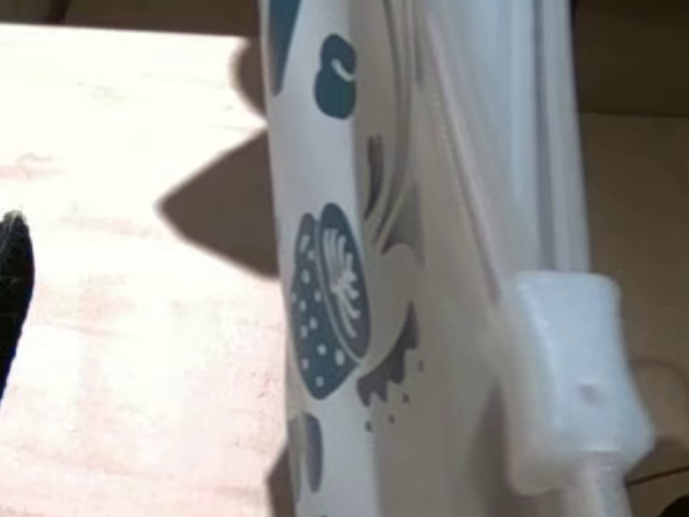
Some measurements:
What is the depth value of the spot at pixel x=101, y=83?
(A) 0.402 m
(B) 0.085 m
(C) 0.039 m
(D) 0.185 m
A
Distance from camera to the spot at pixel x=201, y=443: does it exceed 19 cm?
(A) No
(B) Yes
B
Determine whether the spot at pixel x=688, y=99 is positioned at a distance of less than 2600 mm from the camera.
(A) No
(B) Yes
B
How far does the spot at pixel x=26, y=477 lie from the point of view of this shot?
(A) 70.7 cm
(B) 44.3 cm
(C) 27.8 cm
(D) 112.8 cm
C
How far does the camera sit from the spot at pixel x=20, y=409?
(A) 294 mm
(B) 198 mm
A
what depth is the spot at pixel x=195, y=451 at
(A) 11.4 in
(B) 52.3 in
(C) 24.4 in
A
